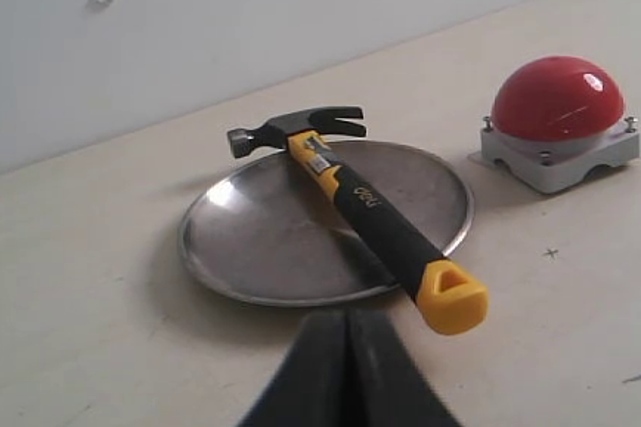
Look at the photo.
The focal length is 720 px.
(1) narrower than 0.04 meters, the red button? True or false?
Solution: False
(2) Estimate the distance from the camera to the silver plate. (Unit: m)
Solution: ~0.507 meters
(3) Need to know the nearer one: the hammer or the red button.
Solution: The hammer
